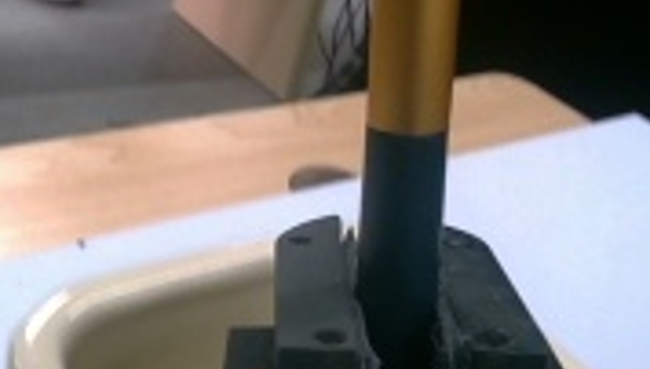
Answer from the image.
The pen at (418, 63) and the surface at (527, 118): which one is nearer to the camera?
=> The pen at (418, 63).
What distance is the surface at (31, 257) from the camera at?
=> ~281 mm.
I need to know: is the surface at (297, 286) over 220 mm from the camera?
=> No.
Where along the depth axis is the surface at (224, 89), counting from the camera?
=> ~1967 mm.
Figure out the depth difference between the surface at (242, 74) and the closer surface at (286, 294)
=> ~1961 mm.
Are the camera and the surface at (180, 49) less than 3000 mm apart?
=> Yes.
